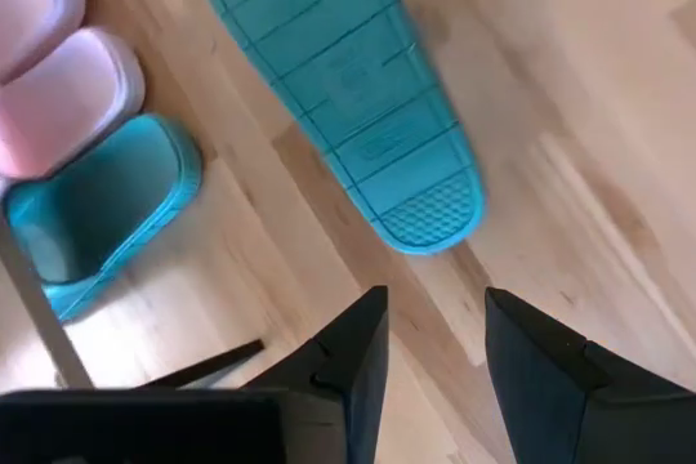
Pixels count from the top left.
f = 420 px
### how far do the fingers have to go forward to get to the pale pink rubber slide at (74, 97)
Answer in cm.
Approximately 26.4 cm.

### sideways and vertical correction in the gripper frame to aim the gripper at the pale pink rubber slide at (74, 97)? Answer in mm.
Left 286 mm, up 47 mm.

